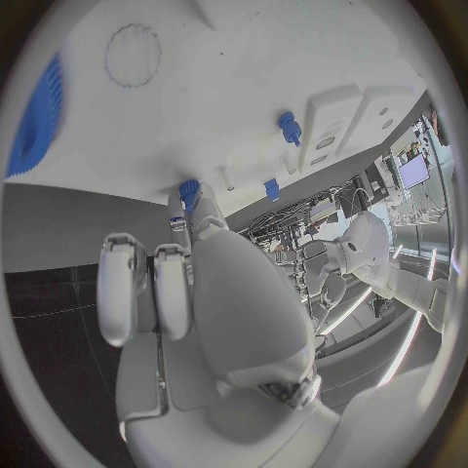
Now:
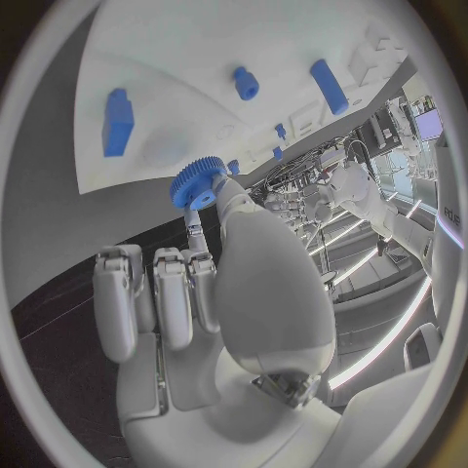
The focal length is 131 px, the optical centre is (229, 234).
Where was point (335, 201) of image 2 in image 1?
[348, 266]
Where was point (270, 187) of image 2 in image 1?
[254, 239]
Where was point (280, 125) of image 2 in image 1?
[290, 115]
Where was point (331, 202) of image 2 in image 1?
[342, 267]
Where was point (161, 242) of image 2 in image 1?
hidden
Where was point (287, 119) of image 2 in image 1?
[303, 108]
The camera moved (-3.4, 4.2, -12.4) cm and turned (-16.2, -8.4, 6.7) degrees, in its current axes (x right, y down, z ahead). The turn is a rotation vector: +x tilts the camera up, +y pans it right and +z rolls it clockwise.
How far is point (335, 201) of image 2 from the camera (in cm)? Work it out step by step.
In image 1: (348, 266)
Lens distortion: too large to triangulate
Depth by eye ~ 28.6 cm
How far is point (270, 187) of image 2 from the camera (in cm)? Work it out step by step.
In image 1: (254, 239)
Lens distortion: too large to triangulate
Depth by eye ~ 76.5 cm
